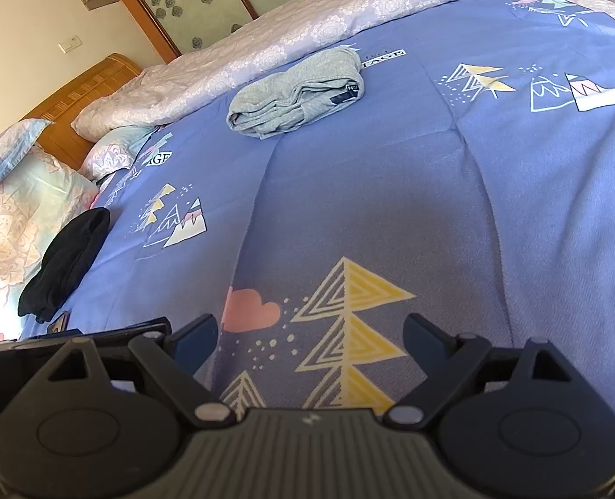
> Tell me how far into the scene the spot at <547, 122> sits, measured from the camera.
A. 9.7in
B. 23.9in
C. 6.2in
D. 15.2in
A. 9.7in
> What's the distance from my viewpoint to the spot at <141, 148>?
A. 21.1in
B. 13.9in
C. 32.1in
C. 32.1in
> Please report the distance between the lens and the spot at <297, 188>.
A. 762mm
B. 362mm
B. 362mm
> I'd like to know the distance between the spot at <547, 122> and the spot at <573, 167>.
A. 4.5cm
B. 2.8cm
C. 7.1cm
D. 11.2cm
C. 7.1cm
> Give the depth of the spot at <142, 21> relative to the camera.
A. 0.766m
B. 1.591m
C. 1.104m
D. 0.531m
B. 1.591m
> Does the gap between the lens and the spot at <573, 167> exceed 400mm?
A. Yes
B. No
B. No
